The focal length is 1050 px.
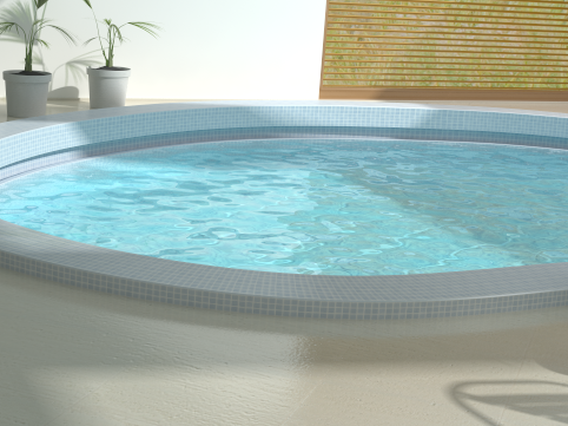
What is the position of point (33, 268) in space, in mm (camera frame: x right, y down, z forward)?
(-1101, 244, 4566)

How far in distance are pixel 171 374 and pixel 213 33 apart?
23.4ft

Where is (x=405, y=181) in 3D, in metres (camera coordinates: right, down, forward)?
(0.99, -0.26, 8.58)

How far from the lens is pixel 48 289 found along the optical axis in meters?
4.42

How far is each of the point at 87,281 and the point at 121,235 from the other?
6.11 ft

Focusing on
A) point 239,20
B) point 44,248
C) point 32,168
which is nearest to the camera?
point 44,248

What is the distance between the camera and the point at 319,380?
3.70 meters

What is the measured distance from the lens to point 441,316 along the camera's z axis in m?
4.47

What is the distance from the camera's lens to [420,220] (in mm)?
7284

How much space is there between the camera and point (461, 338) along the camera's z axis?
4241mm

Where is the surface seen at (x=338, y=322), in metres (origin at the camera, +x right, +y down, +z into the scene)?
(0.22, 0.44, 4.30)

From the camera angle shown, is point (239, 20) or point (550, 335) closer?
point (550, 335)

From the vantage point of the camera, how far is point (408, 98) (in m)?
11.7

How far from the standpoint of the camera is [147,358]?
3767 millimetres

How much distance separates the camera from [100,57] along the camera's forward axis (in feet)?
32.6

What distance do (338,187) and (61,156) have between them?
7.32ft

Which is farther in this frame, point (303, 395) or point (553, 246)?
point (553, 246)

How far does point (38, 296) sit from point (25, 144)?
11.6ft

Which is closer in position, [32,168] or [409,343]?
[409,343]

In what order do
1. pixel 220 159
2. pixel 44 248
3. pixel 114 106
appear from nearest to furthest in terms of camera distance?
pixel 44 248 → pixel 220 159 → pixel 114 106

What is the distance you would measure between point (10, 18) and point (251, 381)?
676 cm

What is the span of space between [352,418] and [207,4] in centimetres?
744

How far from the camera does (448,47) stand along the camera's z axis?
18089mm
